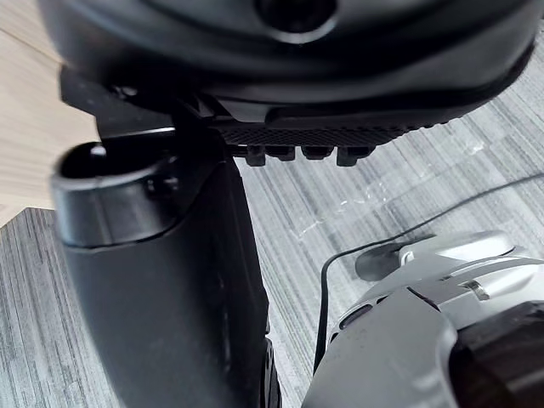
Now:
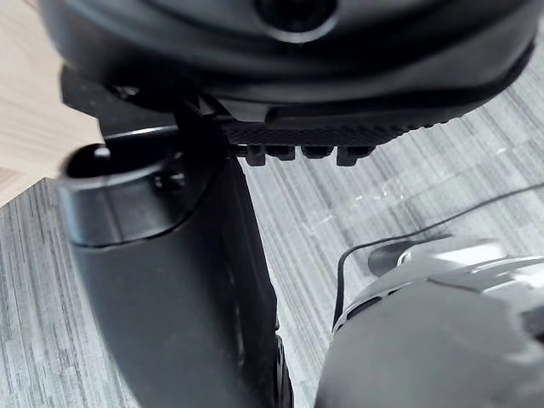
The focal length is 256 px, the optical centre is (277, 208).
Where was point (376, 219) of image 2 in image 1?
[361, 223]
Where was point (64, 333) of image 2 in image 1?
[66, 350]
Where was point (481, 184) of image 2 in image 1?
[460, 182]
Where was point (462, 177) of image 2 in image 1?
[442, 176]
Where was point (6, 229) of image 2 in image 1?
[5, 250]
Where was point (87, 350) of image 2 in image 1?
[89, 366]
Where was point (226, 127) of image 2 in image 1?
on the gripper
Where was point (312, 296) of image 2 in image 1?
[303, 301]
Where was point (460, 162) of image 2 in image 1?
[439, 163]
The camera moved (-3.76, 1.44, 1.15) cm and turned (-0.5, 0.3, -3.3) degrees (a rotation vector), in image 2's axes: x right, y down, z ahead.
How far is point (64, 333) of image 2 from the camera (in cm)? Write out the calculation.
In image 1: (66, 350)
Lens distortion: small
With the camera's turn undone = (66, 350) rotated by (0.5, -0.3, 3.3) degrees = (57, 335)
Disparity in x = 57 − 64 = -7 px, too small to triangulate
Depth ≈ 85.1 cm
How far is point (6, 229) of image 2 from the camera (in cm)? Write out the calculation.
In image 1: (5, 250)
Lens distortion: too large to triangulate
Depth ≈ 99.7 cm
